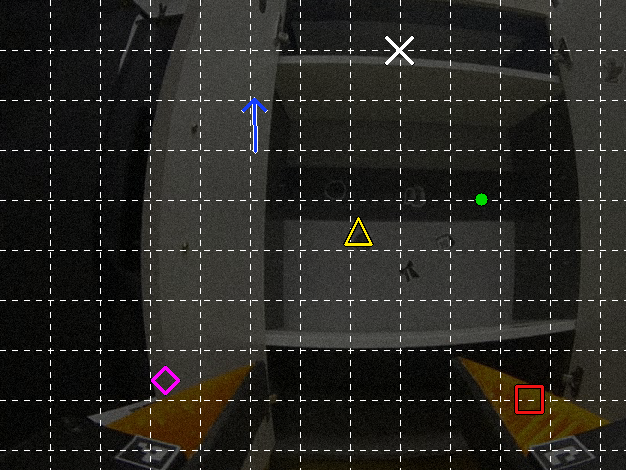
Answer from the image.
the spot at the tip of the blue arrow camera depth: 42 centimetres
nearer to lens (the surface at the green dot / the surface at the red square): the surface at the red square
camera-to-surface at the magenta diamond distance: 22 centimetres
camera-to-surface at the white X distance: 68 centimetres
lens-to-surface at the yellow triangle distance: 73 centimetres
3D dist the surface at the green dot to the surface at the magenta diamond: 69 centimetres
